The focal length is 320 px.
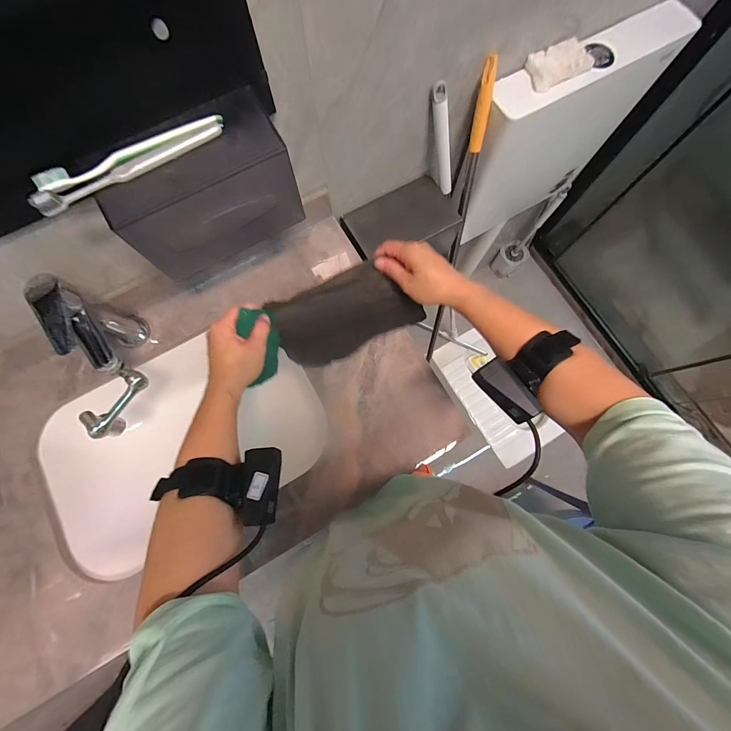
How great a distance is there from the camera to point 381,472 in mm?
489

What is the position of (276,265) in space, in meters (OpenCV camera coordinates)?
(-0.157, -0.177, 0.566)

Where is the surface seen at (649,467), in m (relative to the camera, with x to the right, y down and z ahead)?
(0.208, 0.075, 0.235)

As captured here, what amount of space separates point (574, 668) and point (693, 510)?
0.415 ft

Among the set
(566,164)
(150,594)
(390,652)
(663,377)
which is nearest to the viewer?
(390,652)

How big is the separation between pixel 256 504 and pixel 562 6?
0.819 meters

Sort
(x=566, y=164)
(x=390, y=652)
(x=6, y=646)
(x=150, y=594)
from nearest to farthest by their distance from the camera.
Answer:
(x=390, y=652) < (x=150, y=594) < (x=6, y=646) < (x=566, y=164)

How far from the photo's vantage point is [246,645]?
23.2 centimetres

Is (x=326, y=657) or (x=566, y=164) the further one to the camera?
(x=566, y=164)

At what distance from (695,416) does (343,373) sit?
157.7 cm

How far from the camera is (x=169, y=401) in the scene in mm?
651

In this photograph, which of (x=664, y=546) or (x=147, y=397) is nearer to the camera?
(x=664, y=546)

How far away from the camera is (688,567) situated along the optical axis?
6.98 inches

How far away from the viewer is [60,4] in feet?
0.897

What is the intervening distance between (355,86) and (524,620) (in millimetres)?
565

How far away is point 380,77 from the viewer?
0.418m

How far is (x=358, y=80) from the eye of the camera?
40.8 cm

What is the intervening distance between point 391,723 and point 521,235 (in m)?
1.455

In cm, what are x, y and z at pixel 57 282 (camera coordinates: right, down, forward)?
(-37.8, -10.2, 39.3)

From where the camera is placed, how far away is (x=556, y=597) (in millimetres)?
184

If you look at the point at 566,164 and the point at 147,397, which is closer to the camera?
the point at 147,397

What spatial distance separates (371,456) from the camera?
49.4 centimetres

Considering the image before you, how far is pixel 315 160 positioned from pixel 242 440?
48.2 cm
